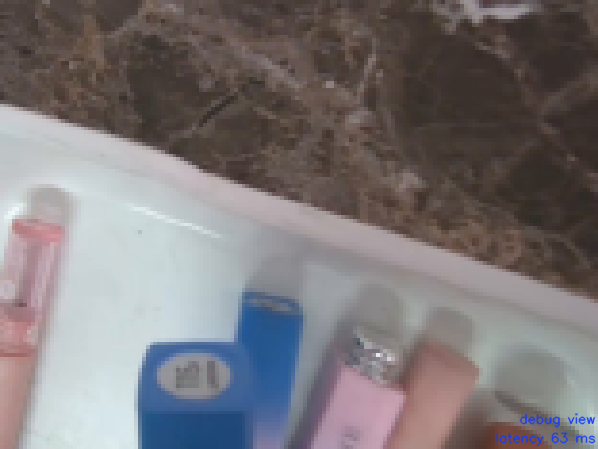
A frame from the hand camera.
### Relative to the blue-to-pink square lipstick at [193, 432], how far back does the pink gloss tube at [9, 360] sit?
About 2.5 inches

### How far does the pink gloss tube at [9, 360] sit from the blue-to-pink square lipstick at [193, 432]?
About 3.9 inches

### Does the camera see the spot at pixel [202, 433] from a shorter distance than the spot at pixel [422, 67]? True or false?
True

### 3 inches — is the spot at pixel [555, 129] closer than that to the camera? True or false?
False

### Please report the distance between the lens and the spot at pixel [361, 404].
About 5.7 inches

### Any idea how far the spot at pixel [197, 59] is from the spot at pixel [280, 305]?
About 3.2 inches

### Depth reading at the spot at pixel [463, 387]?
About 6.1 inches

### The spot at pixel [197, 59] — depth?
About 5.9 inches

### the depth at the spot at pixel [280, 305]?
About 5.7 inches

